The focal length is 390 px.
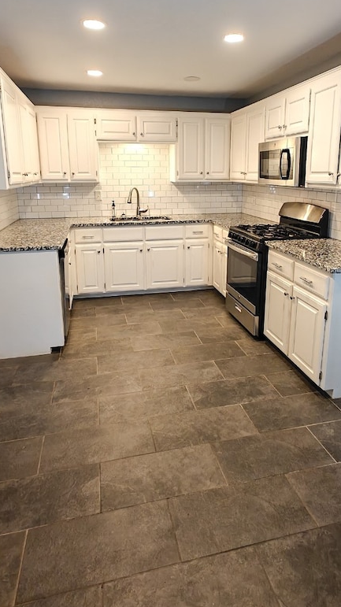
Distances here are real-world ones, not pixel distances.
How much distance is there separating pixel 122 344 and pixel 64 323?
1.79 feet

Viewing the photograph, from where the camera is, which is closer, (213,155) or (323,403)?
(323,403)

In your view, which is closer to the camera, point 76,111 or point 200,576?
point 200,576

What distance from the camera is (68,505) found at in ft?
6.52

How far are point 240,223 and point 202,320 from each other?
4.14ft

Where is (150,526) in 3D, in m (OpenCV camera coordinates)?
(-0.08, 0.97, 1.86)

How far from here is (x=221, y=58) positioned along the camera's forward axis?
3113 millimetres

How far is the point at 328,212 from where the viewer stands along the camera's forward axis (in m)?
3.32

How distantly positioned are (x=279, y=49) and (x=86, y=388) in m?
3.04

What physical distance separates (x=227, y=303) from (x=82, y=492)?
8.44 feet

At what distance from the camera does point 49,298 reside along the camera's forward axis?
3363 mm

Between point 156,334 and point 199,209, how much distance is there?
2.25m

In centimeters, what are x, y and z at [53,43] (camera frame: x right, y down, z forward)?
(-92, -203, 284)

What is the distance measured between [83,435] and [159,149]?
377 centimetres

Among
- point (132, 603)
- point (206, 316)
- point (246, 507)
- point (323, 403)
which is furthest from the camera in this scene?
point (206, 316)

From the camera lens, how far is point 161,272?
480 centimetres

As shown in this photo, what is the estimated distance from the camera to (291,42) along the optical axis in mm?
2707

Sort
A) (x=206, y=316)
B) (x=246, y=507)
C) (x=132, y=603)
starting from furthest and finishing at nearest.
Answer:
(x=206, y=316), (x=246, y=507), (x=132, y=603)

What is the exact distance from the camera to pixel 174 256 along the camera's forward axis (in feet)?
15.6

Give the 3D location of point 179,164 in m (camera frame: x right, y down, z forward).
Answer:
(0.11, -1.76, 4.68)

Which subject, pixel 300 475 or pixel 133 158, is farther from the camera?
pixel 133 158

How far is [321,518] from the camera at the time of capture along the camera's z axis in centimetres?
186

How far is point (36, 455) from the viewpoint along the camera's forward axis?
7.58 ft
